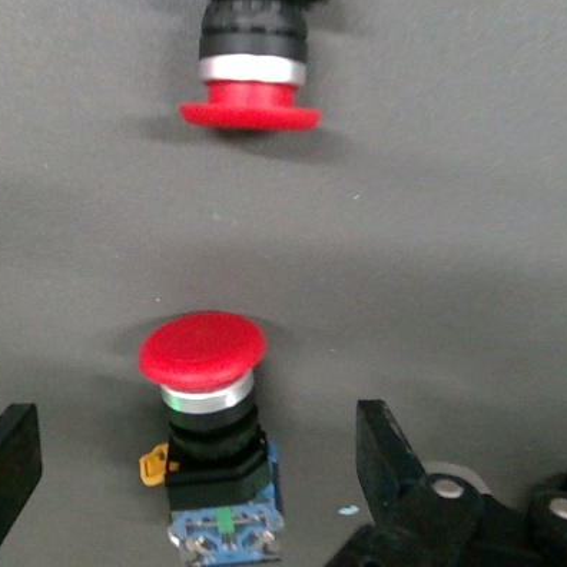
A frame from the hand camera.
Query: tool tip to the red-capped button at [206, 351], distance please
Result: Around 1.0 inches.
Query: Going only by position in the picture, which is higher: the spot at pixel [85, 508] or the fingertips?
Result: The fingertips.
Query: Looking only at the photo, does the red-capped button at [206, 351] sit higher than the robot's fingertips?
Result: Yes.
